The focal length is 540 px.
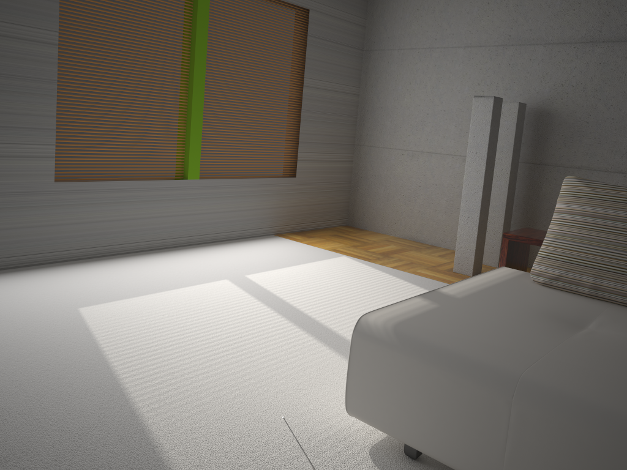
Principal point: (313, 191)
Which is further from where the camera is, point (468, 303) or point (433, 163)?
point (433, 163)

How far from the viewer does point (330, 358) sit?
119 inches

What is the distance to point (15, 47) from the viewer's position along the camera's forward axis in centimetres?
395

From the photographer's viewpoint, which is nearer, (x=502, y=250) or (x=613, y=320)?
(x=613, y=320)

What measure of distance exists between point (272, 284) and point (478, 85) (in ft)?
10.9

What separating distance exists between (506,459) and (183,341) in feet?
6.22

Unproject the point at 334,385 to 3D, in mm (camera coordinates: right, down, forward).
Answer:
(106, 972, 2718)

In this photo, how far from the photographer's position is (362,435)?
7.52 feet

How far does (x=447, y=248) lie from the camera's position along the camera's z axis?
6.31m

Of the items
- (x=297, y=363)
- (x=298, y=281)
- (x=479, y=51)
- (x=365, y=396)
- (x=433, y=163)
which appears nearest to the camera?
(x=365, y=396)

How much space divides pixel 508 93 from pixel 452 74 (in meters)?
0.71

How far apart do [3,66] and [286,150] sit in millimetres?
3276

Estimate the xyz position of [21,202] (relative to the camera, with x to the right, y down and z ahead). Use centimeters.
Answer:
(-223, 9, 414)

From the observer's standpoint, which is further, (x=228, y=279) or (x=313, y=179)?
(x=313, y=179)

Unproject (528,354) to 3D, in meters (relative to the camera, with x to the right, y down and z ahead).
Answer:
(0.78, 0.59, 1.97)

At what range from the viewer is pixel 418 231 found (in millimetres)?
6563

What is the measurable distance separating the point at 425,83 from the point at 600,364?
489 centimetres

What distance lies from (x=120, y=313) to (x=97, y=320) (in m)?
0.17

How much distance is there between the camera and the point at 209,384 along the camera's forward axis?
8.58 feet

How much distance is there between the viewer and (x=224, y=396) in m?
2.52

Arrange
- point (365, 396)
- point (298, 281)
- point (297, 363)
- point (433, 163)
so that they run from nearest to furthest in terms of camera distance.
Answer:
point (365, 396), point (297, 363), point (298, 281), point (433, 163)

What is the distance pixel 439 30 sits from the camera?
628 cm

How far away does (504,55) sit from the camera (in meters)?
5.80
